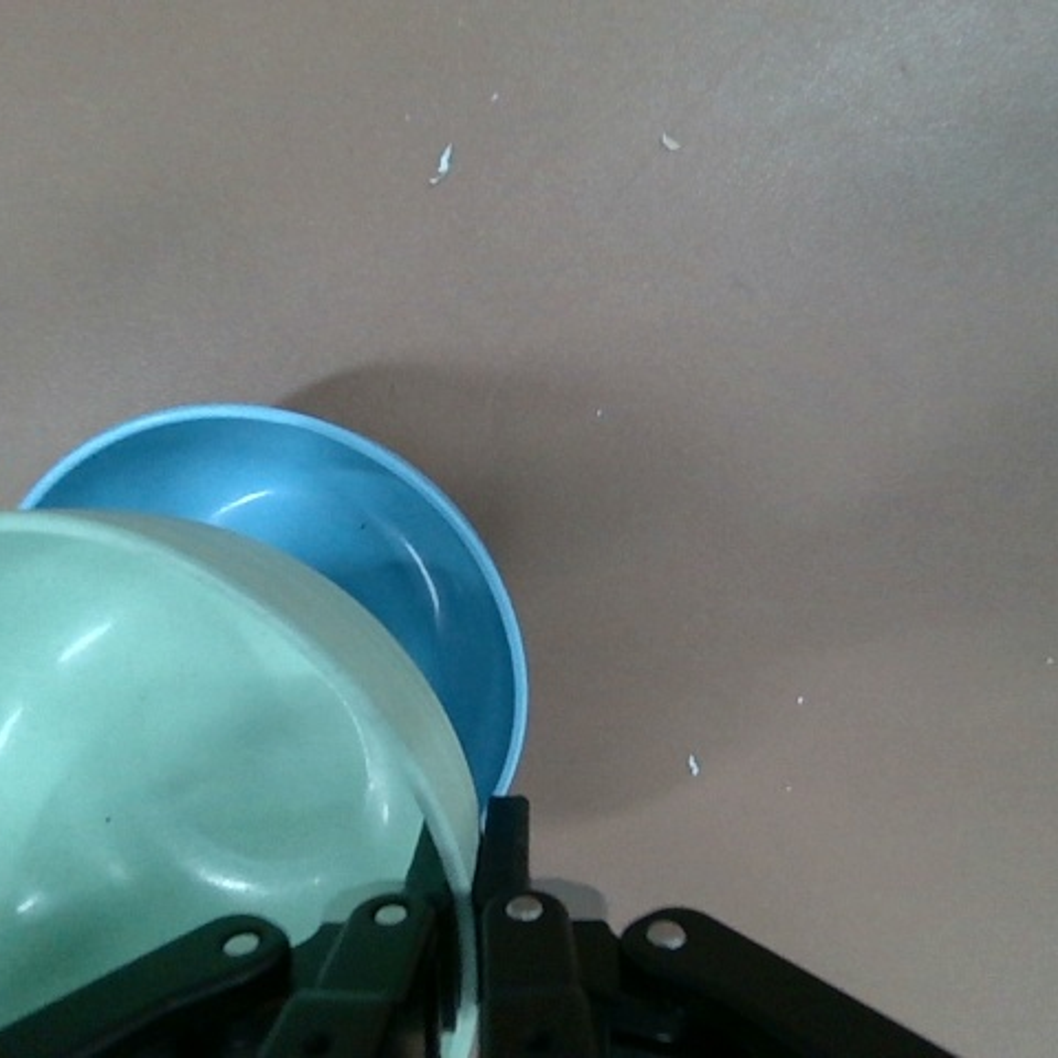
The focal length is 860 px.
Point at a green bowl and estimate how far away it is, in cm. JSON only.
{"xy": [115, 732], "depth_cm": 18.3}
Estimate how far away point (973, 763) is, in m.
0.248
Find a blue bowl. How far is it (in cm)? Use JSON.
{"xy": [287, 479], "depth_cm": 23.5}
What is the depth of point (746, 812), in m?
0.257
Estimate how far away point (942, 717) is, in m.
0.246
